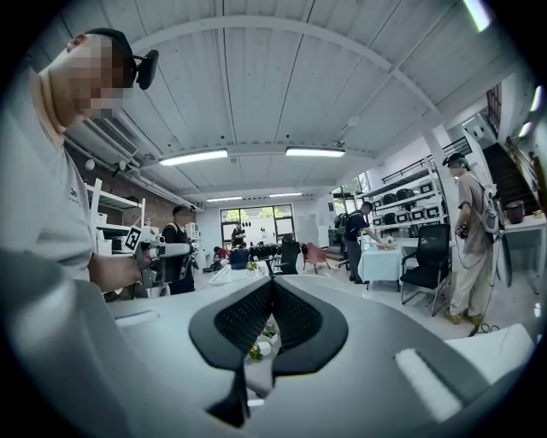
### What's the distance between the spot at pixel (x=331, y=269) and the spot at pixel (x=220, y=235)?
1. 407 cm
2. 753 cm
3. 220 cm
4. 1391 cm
1

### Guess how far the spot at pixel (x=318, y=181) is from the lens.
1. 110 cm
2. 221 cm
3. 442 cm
3

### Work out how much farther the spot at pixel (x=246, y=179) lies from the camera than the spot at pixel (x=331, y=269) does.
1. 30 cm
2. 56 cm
2

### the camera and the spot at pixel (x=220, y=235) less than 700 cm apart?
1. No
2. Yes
2

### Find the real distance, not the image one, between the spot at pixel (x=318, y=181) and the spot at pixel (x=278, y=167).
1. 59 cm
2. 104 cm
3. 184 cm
3

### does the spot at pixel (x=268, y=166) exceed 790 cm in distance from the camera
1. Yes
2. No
2

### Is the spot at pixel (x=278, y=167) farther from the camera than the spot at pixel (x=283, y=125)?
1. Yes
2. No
1

